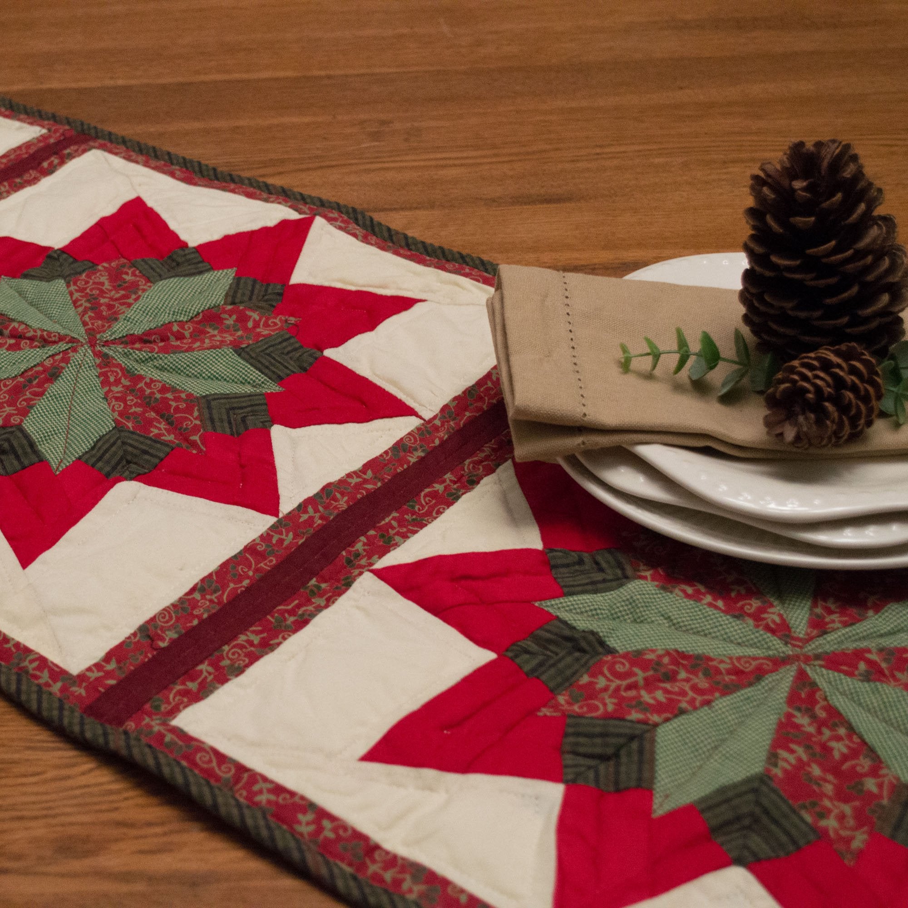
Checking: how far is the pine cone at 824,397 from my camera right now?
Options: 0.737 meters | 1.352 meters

0.737 meters

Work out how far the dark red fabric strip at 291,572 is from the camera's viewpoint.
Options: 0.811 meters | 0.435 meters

0.811 meters

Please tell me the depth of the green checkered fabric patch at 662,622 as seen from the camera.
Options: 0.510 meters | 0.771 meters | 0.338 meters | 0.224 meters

0.771 meters

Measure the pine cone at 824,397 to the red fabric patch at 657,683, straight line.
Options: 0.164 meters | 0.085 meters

0.164 meters

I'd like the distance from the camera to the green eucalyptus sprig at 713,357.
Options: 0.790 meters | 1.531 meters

0.790 meters

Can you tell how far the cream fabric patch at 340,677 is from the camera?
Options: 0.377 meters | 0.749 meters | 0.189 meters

0.749 meters

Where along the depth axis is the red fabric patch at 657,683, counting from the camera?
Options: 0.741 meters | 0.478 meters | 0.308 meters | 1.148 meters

0.741 meters

